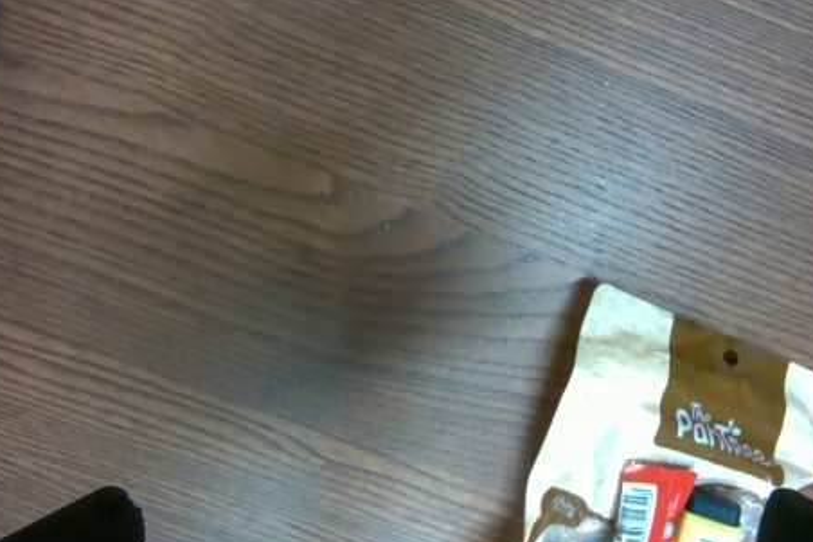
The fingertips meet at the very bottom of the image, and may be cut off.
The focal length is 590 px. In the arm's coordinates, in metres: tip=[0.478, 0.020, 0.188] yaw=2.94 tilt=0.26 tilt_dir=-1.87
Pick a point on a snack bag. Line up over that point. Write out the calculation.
Snack bag: pixel (684, 400)
Going straight down, the gripper lands at: (424, 307)
Error right in the picture ≈ 0.117 m
Error up in the picture ≈ -0.035 m
Picture right, in the arm's axes = (cos(yaw), sin(yaw)) = (cos(2.94), sin(2.94)) = (-0.980, 0.200)
Picture up, in the arm's axes = (-sin(yaw), cos(yaw)) = (-0.200, -0.980)
Move = error right * picture right + error up * picture up = 0.117 * (-0.980, 0.200) + (-0.035) * (-0.200, -0.980) = (-0.108, 0.058) m
New position = tip + move = (0.478, 0.020) + (-0.108, 0.058) = (0.370, 0.078) m
Length of the move = sqrt((-0.108)^2 + 0.058^2) = 0.123 m
Lined up before moving (within 0.02 m)? 0.123 >= 0.02, so no
